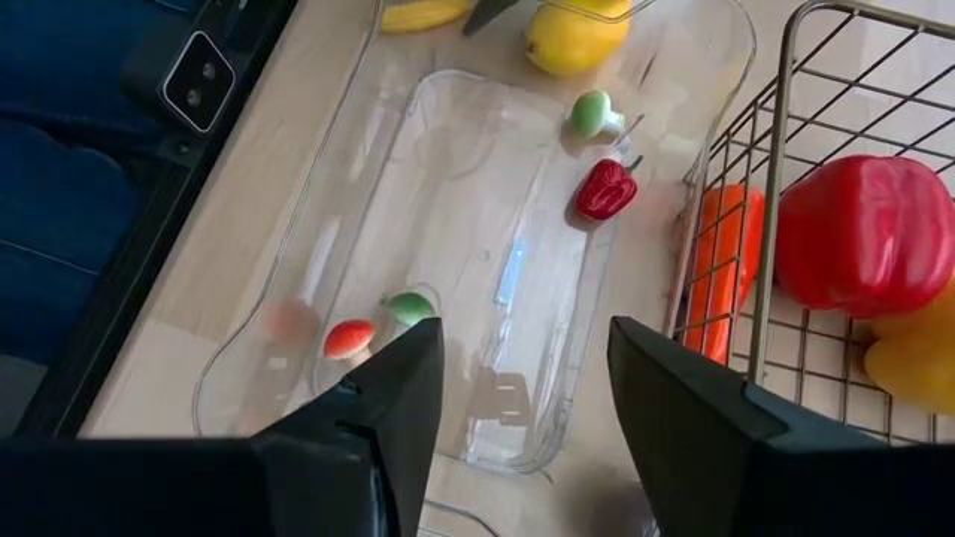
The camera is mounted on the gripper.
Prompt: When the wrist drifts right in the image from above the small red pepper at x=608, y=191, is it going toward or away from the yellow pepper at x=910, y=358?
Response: toward

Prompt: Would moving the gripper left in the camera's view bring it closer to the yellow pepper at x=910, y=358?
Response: no

